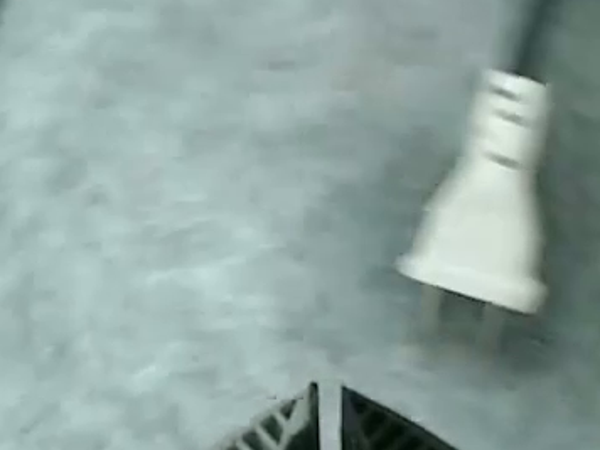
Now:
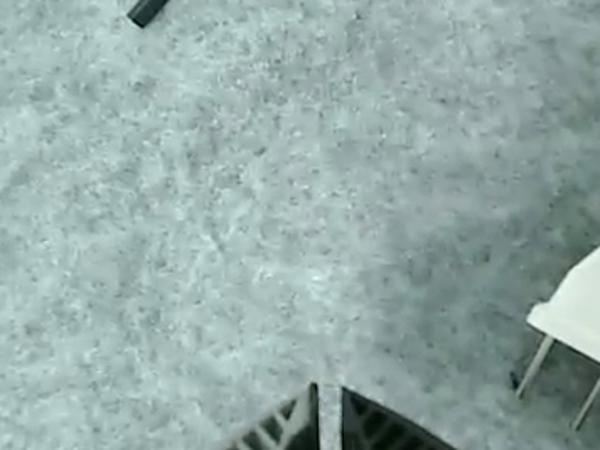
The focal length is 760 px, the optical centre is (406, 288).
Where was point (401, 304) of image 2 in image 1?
[289, 282]
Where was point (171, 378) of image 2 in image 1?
[93, 406]
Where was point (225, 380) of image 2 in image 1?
[143, 396]
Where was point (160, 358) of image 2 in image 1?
[78, 388]
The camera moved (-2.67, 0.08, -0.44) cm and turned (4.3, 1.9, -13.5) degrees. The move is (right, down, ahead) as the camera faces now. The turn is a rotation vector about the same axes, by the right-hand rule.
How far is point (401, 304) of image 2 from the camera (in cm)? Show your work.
Match in image 1: (289, 282)
Lens distortion: small
With the camera's turn undone = (289, 282) rotated by (-4.3, -1.9, 13.5) degrees = (261, 308)
Shift in x = 261 - 401 = -140 px
Pixels from centre = 261 - 406 = -145 px
Depth = (focal length × move right - pixels from centre × move ahead) / shift = (760 × (-2.67) - (-145) × (-0.44)) / (-140) = (-2029.2 - 63.8) / (-140) = -2093 / (-140) = 14.9 cm
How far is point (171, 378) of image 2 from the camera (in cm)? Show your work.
Match in image 1: (93, 406)
Lens distortion: small
With the camera's turn undone = (93, 406) rotated by (-4.3, -1.9, 13.5) degrees = (33, 385)
Shift in x = 33 - 171 = -138 px
Pixels from centre = 33 - 406 = -373 px
Depth = (focal length × move right - pixels from centre × move ahead) / shift = (760 × (-2.67) - (-373) × (-0.44)) / (-138) = (-2029.2 - 164.12) / (-138) = -2193.32 / (-138) = 15.9 cm
